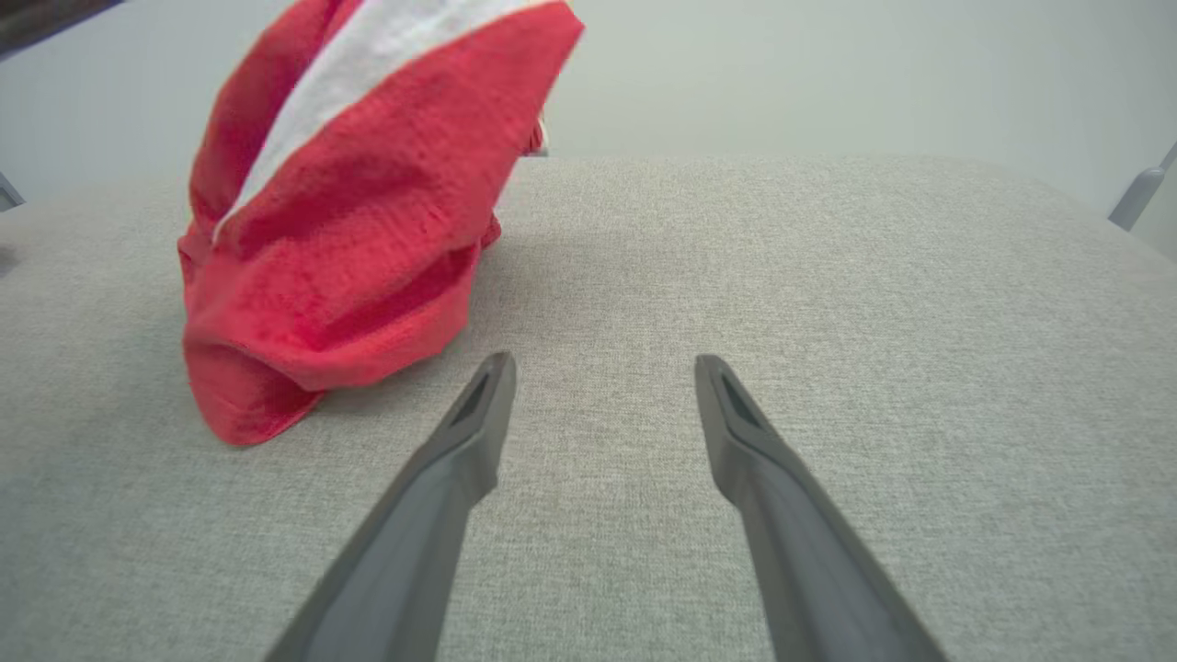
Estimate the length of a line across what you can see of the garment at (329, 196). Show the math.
Actual size ≈ 12.0 cm
Edge pixels: (198, 150), (480, 251)
Size in pixels = √((480 − 198)² + (251 − 150)²) = 300 px
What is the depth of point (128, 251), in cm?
30.8
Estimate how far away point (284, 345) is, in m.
0.160
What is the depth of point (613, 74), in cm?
62.2
